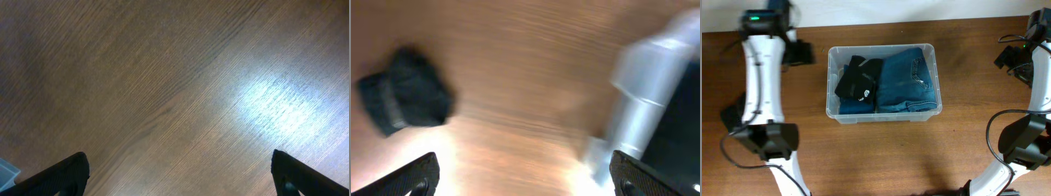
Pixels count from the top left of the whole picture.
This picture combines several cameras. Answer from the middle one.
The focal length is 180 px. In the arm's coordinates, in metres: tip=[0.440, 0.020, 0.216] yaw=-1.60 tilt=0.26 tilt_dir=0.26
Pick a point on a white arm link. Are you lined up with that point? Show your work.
White arm link: at (643, 108)
Spot straight below the gripper: (535, 91)
Error right in the picture ≈ 0.191 m
Error up in the picture ≈ -0.027 m
Picture right, in the arm's axes = (cos(yaw), sin(yaw)) = (cos(-1.60), sin(-1.60)) = (-0.029, -1.000)
Picture up, in the arm's axes = (-sin(yaw), cos(yaw)) = (1.000, -0.029)
Move = error right × picture right + error up × picture up = 0.191 × (-0.029, -1.000) + (-0.027) × (1.000, -0.029) = (-0.033, -0.190) m
Goal = tip + move = (0.440, 0.020) + (-0.033, -0.190) = (0.407, -0.170) m
Length of the move = √((-0.033)² + (-0.190)²) = 0.193 m
Lined up (within 0.02 m)? 0.193 ≥ 0.02, so no
